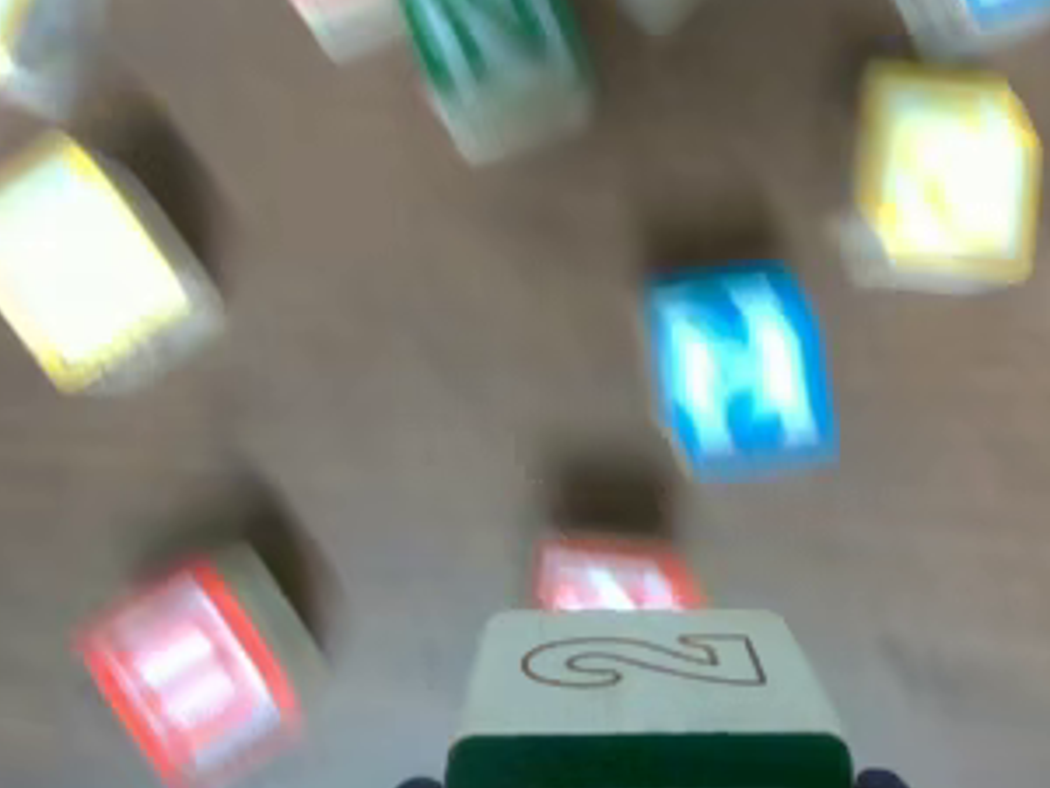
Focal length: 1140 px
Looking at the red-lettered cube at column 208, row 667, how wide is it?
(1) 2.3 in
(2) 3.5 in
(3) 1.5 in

3

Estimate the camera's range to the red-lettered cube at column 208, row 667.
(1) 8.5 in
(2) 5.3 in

1

